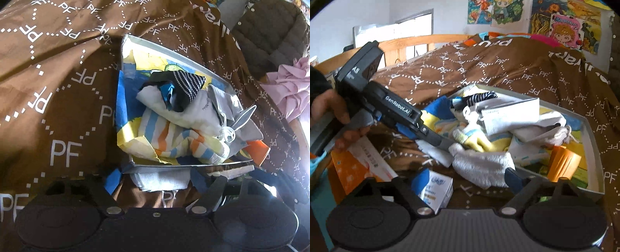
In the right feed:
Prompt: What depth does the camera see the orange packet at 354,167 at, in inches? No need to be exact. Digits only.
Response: 6

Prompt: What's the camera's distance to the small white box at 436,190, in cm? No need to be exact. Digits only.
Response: 17

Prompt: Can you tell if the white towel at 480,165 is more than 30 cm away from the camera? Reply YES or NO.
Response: NO.

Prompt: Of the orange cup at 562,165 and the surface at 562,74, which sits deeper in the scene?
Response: surface at 562,74

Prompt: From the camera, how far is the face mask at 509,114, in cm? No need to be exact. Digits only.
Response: 20

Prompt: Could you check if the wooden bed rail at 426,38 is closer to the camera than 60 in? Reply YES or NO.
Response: YES.

